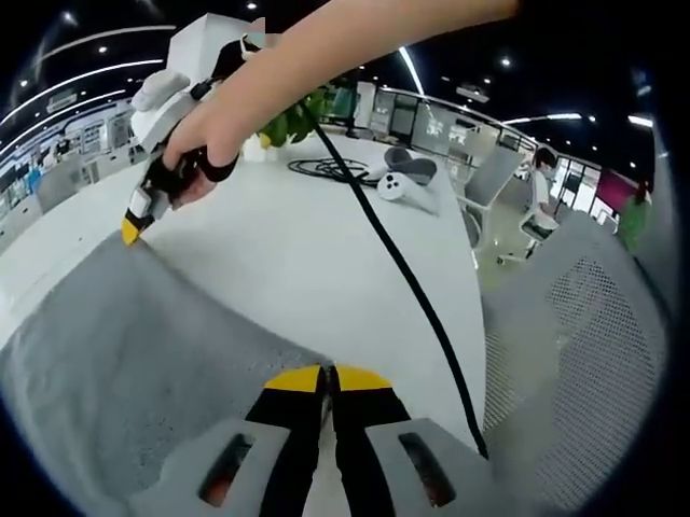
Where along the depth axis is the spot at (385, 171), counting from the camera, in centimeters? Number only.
52.3

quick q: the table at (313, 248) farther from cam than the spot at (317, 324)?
Yes

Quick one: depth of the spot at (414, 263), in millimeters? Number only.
275

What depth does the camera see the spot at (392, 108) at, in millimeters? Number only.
5032

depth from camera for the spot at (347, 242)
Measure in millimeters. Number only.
290

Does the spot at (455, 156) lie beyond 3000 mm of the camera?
Yes

